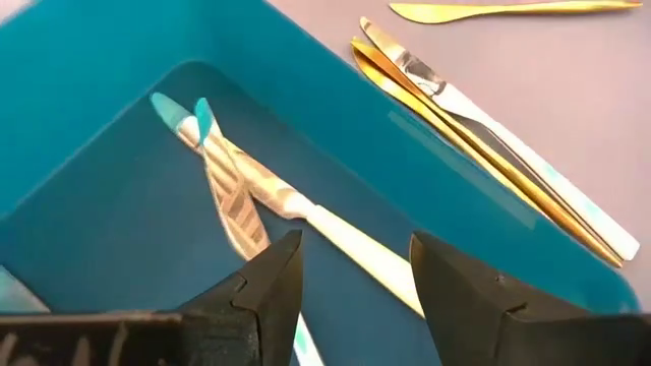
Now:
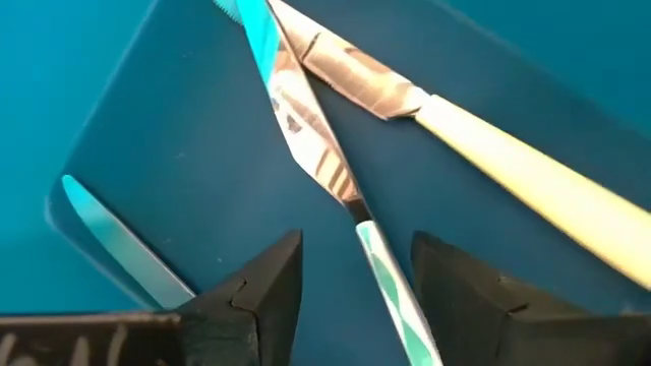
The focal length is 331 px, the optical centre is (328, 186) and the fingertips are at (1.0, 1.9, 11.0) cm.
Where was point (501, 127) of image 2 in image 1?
[359, 229]
